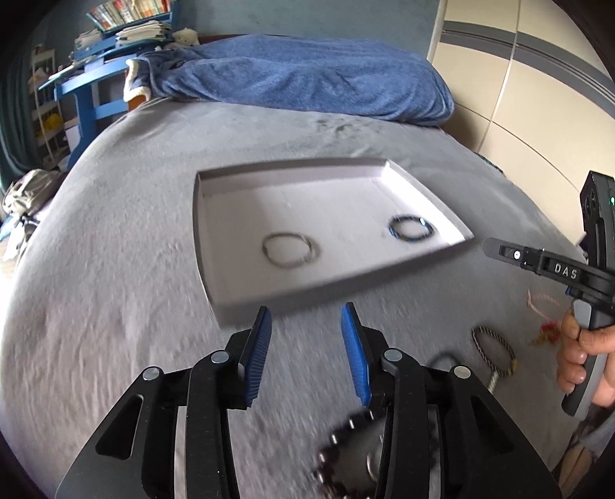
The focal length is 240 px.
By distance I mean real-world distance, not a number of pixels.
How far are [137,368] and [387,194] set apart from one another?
36.4 cm

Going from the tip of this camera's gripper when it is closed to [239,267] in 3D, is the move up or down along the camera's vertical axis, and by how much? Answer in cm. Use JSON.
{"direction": "up", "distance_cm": 2.3}

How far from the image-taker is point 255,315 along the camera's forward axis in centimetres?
16.0

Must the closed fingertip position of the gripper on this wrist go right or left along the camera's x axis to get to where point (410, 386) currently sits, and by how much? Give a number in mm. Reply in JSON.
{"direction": "right", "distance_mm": 32}

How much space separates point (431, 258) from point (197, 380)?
0.743 ft

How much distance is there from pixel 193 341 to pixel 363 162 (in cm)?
32.2

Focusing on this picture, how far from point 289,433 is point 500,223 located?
49.8 cm

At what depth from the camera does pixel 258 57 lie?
2.470 feet

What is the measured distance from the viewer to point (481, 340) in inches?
7.08

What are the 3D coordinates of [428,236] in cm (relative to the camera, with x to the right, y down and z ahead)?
(15.4, -2.3, 27.4)

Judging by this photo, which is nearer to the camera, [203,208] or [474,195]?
[203,208]

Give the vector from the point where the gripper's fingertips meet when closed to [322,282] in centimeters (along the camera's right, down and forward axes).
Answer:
(1.0, -1.6, 2.9)

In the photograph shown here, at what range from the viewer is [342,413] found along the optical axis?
0.434ft

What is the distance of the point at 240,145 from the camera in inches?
15.67

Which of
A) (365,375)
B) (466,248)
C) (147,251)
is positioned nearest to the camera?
(365,375)

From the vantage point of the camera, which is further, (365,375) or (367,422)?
(367,422)

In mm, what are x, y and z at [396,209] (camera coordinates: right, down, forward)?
(122, -61, 307)

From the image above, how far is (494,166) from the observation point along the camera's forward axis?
0.982 metres

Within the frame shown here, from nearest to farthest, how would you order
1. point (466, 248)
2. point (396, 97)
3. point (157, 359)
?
point (157, 359) < point (466, 248) < point (396, 97)

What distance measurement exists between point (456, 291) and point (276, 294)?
198 millimetres

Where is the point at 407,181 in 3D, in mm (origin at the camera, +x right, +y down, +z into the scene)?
(151, -110, 325)

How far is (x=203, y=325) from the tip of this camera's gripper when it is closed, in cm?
8.8

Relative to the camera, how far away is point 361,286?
0.626 ft

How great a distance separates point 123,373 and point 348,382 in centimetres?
16.8

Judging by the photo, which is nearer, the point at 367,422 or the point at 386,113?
the point at 367,422

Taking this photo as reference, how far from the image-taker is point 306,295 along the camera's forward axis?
164 millimetres

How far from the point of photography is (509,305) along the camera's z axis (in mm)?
215
